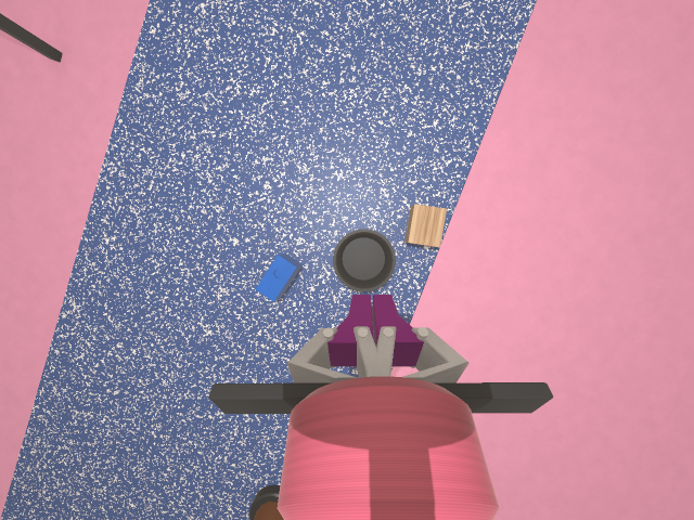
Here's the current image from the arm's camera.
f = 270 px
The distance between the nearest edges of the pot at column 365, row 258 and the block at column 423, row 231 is 1 inch.
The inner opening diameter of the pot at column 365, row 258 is 4 inches.
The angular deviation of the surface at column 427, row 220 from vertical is 90 degrees.
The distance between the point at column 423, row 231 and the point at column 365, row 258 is 4 inches.
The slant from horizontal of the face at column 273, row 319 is 0 degrees.
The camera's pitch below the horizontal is 86 degrees.
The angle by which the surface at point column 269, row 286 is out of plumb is 90 degrees.
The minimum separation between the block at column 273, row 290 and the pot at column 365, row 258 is 2 inches.
